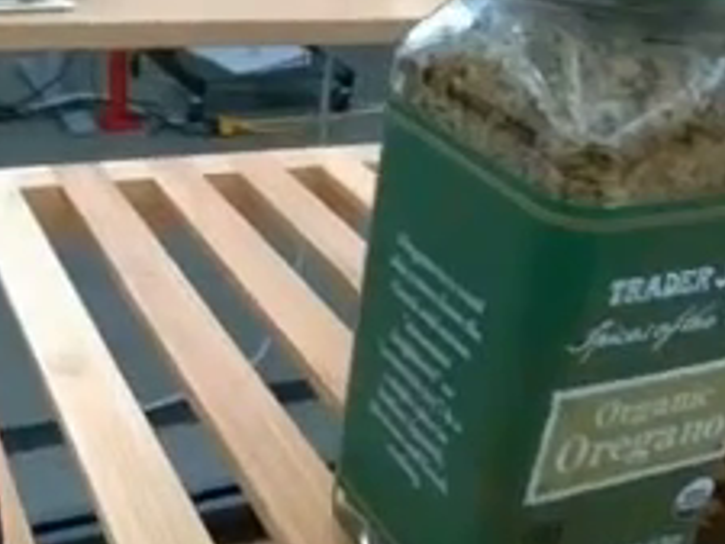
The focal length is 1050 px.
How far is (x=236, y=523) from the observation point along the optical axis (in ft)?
0.61

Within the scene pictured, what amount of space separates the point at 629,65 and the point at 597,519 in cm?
6.2

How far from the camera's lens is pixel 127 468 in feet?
0.59

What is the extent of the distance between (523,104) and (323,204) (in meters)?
0.18

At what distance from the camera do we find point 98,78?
9.996ft

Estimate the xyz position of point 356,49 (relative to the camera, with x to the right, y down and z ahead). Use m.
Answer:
(-0.029, -0.659, 3.189)

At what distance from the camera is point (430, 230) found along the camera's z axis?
0.14 m

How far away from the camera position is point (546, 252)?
0.393ft

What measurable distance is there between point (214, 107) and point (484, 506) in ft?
9.62

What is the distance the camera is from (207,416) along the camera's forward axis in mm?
201

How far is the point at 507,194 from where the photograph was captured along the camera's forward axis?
0.402 feet

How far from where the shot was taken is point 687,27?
114 millimetres

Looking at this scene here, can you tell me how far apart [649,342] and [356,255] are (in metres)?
0.15

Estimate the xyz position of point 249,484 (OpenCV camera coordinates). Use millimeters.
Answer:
(-20, 38, 183)

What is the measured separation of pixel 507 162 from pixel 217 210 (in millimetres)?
176

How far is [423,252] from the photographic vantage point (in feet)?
0.45

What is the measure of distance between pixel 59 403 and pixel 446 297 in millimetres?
95

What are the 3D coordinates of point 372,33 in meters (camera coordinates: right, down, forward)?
(0.006, -0.234, 1.057)
